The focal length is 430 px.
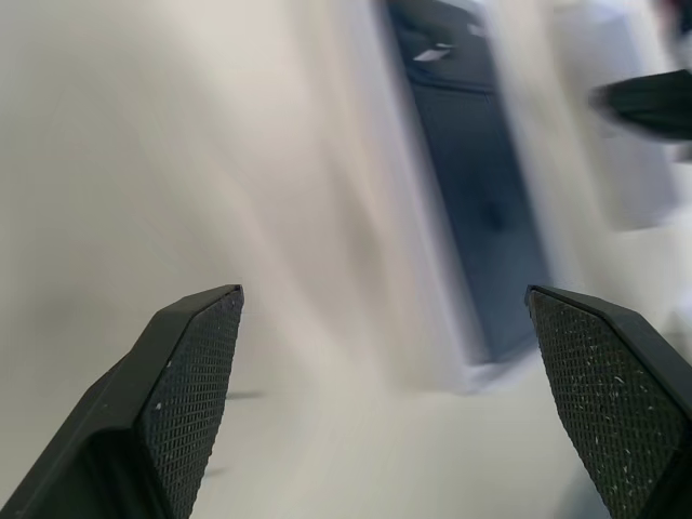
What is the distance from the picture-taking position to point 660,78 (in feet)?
0.69

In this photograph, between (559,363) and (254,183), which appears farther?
(254,183)

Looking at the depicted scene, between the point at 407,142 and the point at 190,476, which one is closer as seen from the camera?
the point at 190,476

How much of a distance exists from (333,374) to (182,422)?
0.07m

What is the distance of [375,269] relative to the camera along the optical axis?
0.15 meters

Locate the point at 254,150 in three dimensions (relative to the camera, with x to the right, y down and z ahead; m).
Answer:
(-0.028, -0.034, 0.130)

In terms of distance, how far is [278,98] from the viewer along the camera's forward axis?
0.14 meters

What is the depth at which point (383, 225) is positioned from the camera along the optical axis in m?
0.16

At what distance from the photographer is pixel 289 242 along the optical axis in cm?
13.2

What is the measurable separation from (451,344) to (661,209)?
26.3 cm

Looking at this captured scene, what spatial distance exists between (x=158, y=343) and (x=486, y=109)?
0.18 m

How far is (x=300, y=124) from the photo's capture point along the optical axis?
144 millimetres

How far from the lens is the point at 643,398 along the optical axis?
62 mm

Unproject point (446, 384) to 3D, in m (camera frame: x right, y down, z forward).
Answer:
(0.037, 0.045, 0.156)

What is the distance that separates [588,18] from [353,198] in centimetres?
30.0

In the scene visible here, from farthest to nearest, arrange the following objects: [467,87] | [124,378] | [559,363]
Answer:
[467,87] > [559,363] > [124,378]

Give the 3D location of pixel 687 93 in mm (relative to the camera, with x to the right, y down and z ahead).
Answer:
(168, -83, 207)

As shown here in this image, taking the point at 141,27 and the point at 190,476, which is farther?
the point at 141,27

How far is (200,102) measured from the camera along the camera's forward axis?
12.2cm

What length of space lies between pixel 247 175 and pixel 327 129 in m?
0.04

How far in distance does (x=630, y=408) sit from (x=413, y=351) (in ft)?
0.30

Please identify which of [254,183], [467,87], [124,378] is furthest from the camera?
[467,87]

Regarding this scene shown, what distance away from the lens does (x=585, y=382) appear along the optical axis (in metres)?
0.08
